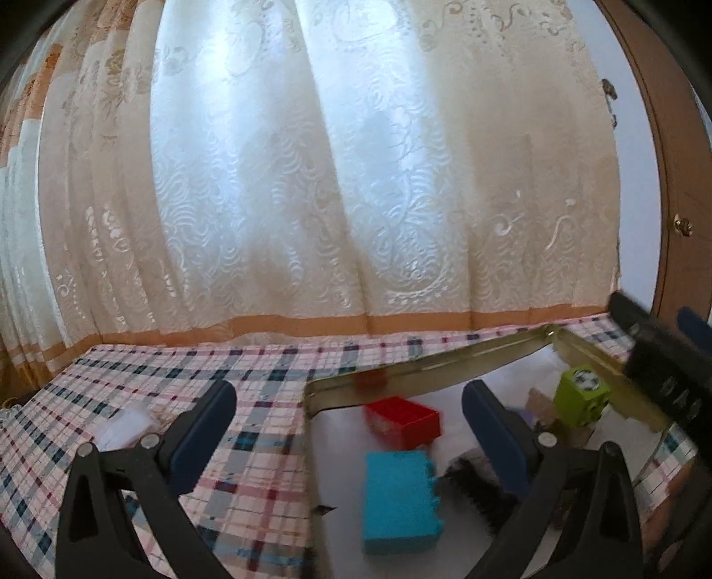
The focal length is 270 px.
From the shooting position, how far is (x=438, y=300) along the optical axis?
1.170 ft

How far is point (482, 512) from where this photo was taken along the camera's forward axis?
11.3 centimetres

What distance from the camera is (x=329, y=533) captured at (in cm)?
12.5

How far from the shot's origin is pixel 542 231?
29.8 cm

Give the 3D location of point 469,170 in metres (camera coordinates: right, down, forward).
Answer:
(0.155, -0.171, 0.294)

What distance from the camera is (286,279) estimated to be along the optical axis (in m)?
0.364

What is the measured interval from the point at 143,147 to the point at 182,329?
0.997 feet

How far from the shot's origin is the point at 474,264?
33.9 cm

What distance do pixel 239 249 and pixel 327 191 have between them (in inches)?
6.47

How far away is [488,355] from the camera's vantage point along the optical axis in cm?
25.1

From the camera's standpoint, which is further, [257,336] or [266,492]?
[257,336]

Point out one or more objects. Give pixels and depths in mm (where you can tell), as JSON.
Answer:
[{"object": "green football block", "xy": [581, 394]}, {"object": "red brick", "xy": [403, 421], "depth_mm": 165}, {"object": "small clear packet", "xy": [127, 428]}, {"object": "black comb", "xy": [476, 490], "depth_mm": 119}, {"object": "gold tin tray", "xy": [427, 363], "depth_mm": 237}, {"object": "cyan brick", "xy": [401, 501], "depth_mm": 118}]

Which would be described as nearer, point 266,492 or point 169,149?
point 266,492

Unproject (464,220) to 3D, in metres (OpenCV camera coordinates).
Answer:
(0.148, -0.107, 0.313)

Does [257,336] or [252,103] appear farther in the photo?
[257,336]

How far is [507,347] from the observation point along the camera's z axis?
254mm

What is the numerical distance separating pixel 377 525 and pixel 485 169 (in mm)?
376

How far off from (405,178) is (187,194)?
0.969 ft
